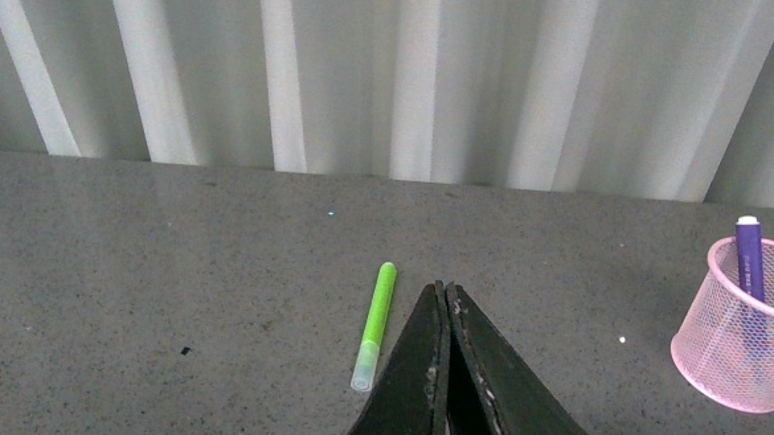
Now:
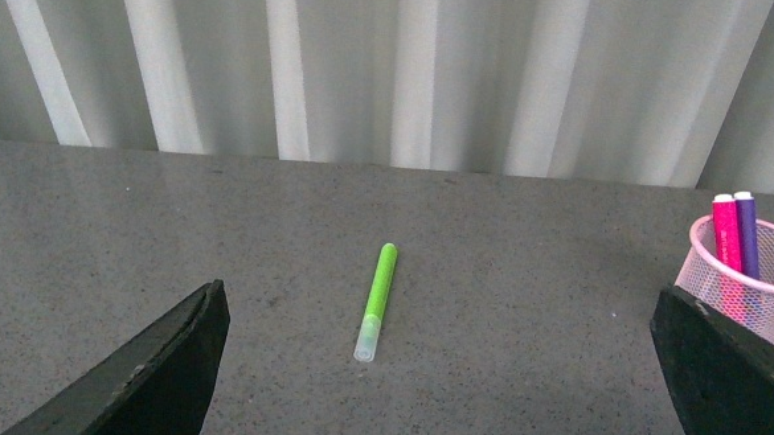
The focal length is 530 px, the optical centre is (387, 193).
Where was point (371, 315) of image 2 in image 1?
[368, 341]
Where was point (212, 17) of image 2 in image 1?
[205, 25]
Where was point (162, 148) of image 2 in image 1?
[154, 159]
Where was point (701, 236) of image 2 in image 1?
[721, 259]
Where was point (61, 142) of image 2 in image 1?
[50, 152]
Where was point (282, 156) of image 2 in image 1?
[278, 168]
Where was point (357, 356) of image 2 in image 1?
[354, 386]
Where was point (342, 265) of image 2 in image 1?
[338, 285]
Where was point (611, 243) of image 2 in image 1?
[618, 262]
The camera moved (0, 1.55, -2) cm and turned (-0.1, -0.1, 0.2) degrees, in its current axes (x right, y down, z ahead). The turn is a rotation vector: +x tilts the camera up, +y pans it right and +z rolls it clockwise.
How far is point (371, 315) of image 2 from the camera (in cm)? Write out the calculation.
Match in image 1: (368, 341)
Lens distortion: small
Corrected for the turn = (368, 341) rotated by (0.1, 0.1, -0.2) degrees = (369, 340)
Parallax in y = 340 - 315 = 25 px
Pixels from centre = 340 - 193 = 147 px
Depth = (focal length * move down - pixels from centre * move ahead) / parallax = (530 * 1.55 - 147 * (-2)) / 25 = (821.5 - (-294)) / 25 = 1115.5 / 25 = 44.6 cm
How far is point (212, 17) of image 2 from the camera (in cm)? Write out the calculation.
Match in image 1: (205, 25)
Lens distortion: small
Corrected for the turn = (205, 25) rotated by (0.1, 0.1, -0.2) degrees = (205, 25)
Parallax in y = 25 - 17 = 8 px, too small to triangulate
Estimated depth ≈ 61.9 cm
